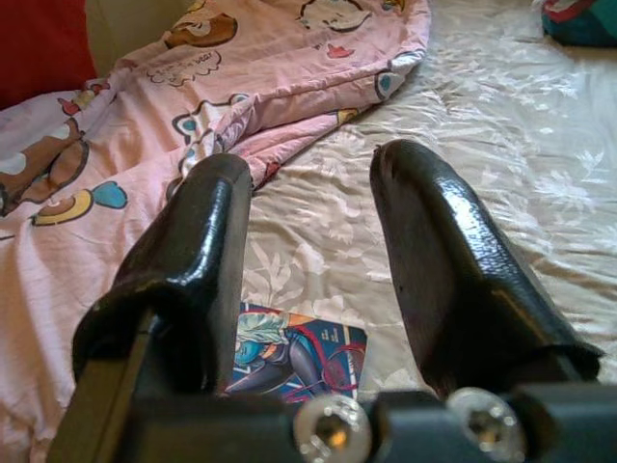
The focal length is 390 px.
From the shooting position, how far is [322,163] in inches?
24.54

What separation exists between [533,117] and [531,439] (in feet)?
2.634

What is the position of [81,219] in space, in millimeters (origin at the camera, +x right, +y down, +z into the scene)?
(-255, -12, 444)

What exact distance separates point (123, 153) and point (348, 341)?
44.3 centimetres

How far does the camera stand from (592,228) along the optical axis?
53.3cm

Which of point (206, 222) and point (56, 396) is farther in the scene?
point (56, 396)

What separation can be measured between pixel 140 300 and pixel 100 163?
0.605 m

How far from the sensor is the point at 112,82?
2.449ft

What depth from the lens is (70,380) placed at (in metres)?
0.366

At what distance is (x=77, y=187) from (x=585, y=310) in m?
0.678

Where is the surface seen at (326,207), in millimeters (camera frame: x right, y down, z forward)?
(31, -31, 558)

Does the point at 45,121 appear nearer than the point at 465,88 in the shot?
Yes

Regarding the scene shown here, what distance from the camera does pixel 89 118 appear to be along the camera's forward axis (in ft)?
2.172

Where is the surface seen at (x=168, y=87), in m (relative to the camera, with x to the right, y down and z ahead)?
(-0.261, -0.273, 0.743)

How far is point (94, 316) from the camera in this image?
67 mm

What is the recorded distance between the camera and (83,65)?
2.434ft

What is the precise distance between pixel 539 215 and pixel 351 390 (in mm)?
382

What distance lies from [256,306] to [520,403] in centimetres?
39.2

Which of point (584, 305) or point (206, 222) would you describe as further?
point (584, 305)

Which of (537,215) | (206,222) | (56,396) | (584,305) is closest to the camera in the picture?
(206,222)

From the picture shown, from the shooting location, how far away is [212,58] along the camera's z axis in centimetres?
81.3

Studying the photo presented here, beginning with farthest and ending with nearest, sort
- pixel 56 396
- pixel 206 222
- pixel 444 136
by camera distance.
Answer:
pixel 444 136
pixel 56 396
pixel 206 222

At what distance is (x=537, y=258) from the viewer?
0.498m
